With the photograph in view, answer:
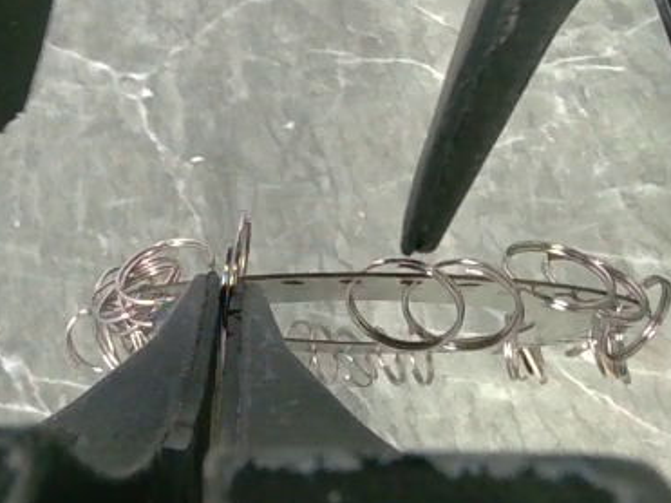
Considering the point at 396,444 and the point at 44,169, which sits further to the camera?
the point at 44,169

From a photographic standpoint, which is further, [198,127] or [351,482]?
[198,127]

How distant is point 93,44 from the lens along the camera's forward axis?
1.867 feet

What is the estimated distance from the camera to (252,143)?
1.594ft

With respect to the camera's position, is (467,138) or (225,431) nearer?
(225,431)

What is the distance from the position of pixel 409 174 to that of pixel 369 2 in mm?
121

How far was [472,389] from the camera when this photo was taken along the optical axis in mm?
393

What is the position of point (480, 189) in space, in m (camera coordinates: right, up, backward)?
(0.075, 0.034, -0.420)

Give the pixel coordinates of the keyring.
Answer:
(357, 317)

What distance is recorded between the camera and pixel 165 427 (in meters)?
0.078

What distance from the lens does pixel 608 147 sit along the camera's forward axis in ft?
1.314

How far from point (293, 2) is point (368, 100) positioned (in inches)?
3.86

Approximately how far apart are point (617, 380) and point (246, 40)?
1.007 feet

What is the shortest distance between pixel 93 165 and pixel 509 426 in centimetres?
32.6

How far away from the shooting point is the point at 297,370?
0.097 m

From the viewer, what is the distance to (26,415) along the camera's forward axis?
494mm

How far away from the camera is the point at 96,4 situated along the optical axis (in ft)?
1.904

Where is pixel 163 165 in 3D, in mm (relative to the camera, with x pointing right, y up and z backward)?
(-115, 57, -509)
